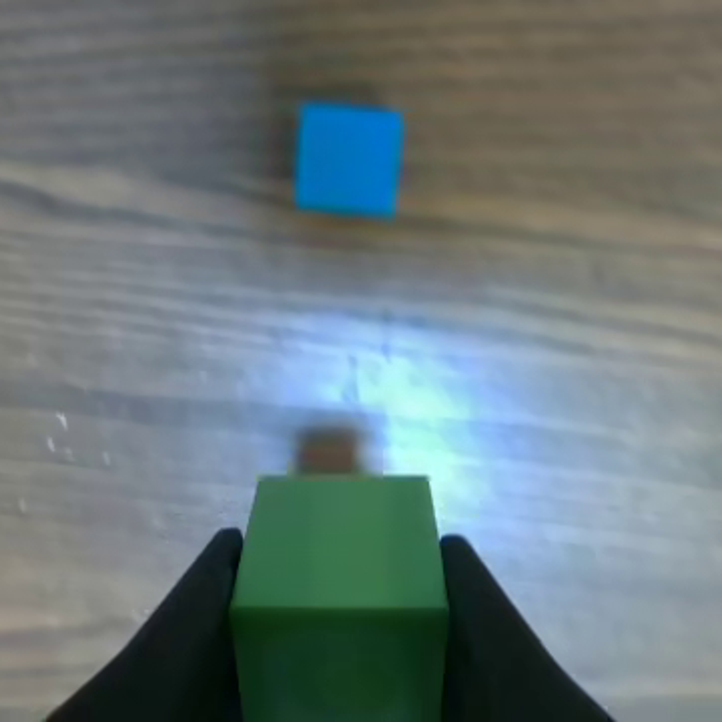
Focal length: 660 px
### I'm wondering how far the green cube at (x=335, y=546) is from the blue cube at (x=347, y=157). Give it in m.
About 0.117 meters apart.

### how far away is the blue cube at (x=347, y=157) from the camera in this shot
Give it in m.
I'd estimate 0.172 meters.

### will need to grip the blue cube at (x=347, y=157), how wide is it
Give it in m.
That'd be about 0.029 meters.

